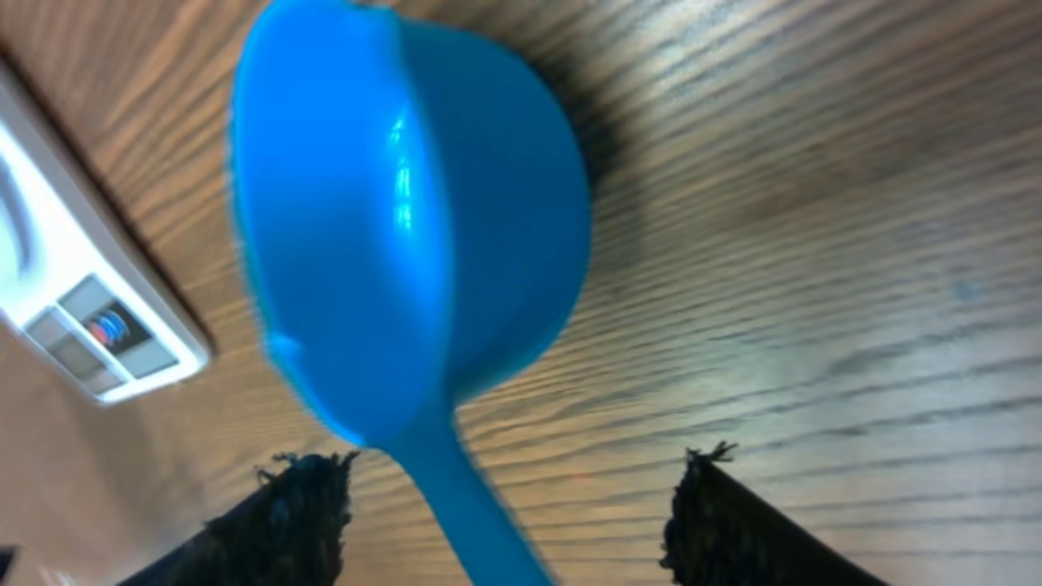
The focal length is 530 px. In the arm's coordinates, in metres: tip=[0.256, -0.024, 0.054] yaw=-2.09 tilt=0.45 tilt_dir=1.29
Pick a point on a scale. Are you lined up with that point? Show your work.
Scale: pixel (91, 308)
Going straight down, the gripper lands at: (617, 309)
Gap right in the image ≈ -0.252 m
Gap up in the image ≈ -0.059 m
Image right, in the arm's axes = (cos(yaw), sin(yaw)) = (cos(-2.09), sin(-2.09)) = (-0.496, -0.868)
Image up, in the arm's axes = (-sin(yaw), cos(yaw)) = (0.868, -0.496)
Move = gap right × image right + gap up × image up = -0.252 × (-0.496, -0.868) + (-0.059) × (0.868, -0.496) = (0.074, 0.248) m
Target = tip + move = (0.256, -0.024) + (0.074, 0.248) = (0.330, 0.224) m
Length of the move = √(0.074² + 0.248²) = 0.259 m
Lined up (within 0.02 m)? 0.259 ≥ 0.02, so no
